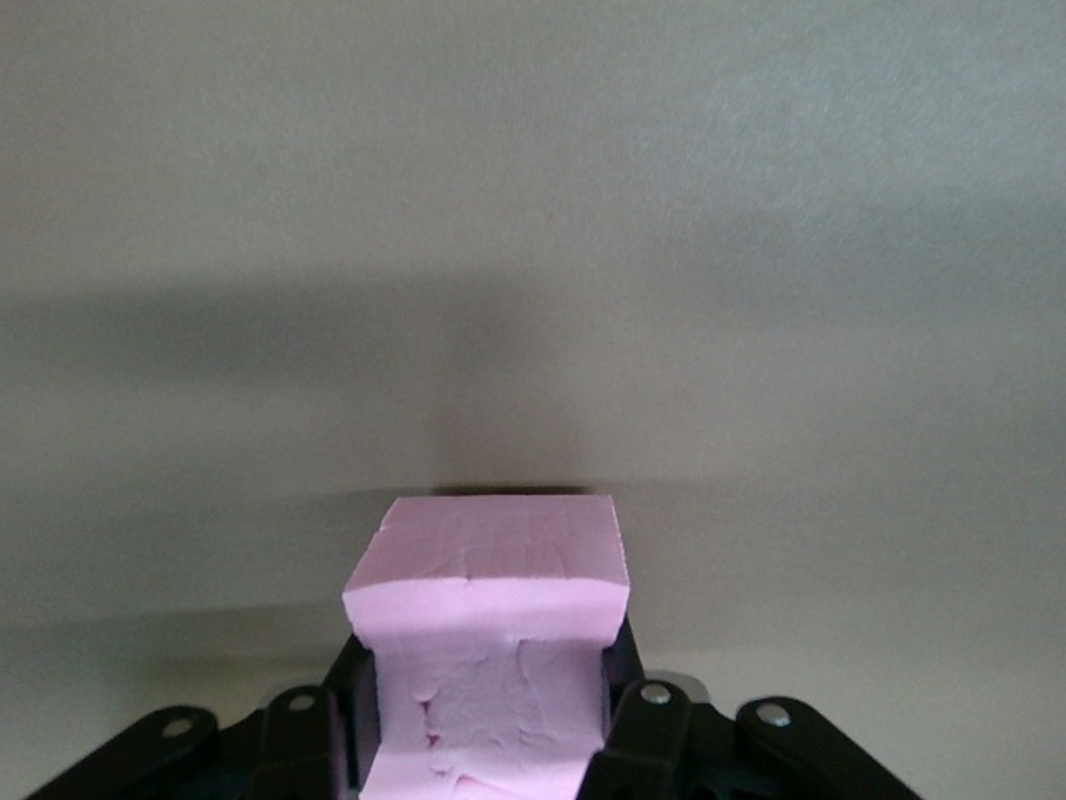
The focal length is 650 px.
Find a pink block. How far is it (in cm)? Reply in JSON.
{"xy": [487, 600], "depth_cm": 13.1}
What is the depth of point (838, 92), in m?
0.169
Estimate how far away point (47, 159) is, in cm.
17.9
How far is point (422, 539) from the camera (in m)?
0.150
